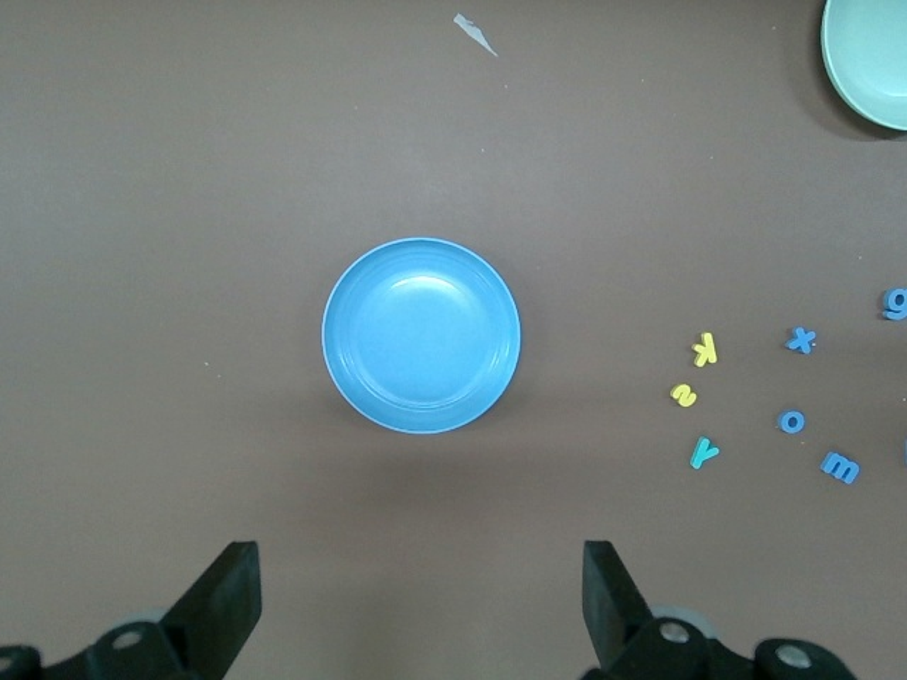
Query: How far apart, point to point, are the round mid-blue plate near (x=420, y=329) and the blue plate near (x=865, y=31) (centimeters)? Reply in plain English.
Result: A straight line from the round mid-blue plate near (x=420, y=329) to the blue plate near (x=865, y=31) would be 53.0 cm long.
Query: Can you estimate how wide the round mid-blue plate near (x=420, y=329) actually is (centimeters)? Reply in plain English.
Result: The round mid-blue plate near (x=420, y=329) is roughly 19.7 cm across.
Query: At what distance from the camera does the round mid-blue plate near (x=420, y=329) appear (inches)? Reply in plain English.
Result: From the lens, the round mid-blue plate near (x=420, y=329) is about 22.2 in away.
